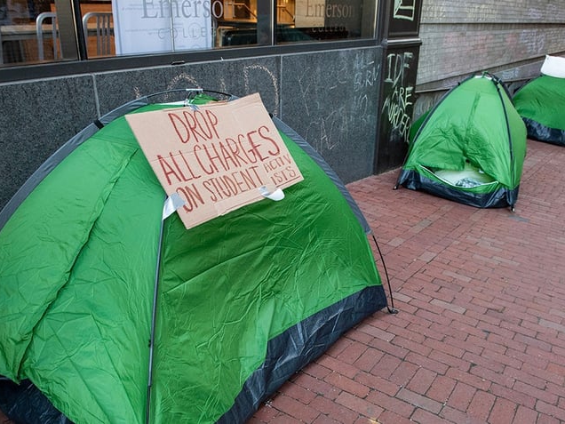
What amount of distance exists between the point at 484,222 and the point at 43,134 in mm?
4857

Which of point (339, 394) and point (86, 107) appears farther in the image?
point (86, 107)

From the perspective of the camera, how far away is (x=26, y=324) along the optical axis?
2778 millimetres

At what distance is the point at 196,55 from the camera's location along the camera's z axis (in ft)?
15.6

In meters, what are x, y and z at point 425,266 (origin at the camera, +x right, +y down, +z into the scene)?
(1.41, 0.54, 5.07)

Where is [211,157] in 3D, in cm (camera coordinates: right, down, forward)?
(-43, -33, 321)

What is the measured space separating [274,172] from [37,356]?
1.71 meters

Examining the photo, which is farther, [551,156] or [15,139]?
[551,156]

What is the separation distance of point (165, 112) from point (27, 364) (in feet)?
5.06

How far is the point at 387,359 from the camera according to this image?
3.69 meters

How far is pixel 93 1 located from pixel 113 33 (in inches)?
10.7

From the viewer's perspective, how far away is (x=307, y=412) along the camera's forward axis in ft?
10.5

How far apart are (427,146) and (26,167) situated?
4.86 m

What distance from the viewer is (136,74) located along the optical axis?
4267mm

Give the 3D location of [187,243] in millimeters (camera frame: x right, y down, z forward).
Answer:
(-531, 174, 2960)

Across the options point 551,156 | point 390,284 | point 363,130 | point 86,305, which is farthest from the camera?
point 551,156

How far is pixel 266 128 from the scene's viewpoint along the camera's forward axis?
3589 millimetres

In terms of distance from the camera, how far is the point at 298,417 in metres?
3.16

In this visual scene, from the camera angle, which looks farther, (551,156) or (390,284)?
(551,156)

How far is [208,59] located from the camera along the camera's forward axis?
4.85 meters

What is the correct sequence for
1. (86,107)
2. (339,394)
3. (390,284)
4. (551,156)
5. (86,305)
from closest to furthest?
(86,305) → (339,394) → (86,107) → (390,284) → (551,156)

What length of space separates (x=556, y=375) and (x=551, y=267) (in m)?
1.90

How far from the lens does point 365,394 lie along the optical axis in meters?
3.35
